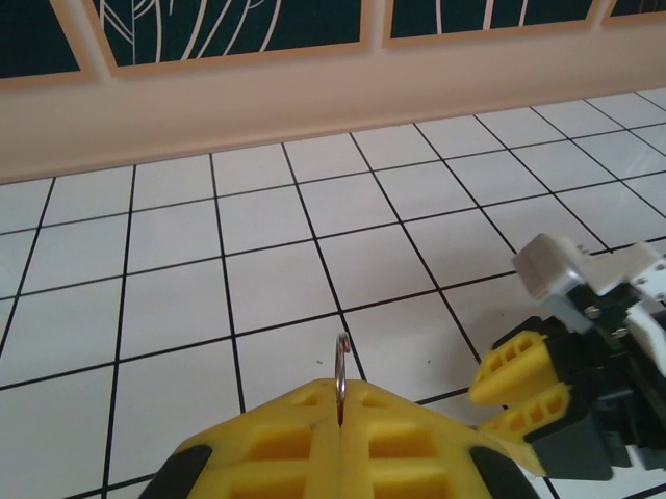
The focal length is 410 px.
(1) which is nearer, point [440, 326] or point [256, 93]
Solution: point [440, 326]
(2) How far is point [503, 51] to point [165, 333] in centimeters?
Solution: about 60.1 cm
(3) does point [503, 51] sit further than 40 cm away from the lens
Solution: yes
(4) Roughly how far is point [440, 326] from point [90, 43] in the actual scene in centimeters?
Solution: about 50.0 cm
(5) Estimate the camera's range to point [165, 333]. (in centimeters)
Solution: about 36.9 cm
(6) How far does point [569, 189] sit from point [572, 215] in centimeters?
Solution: about 5.0 cm
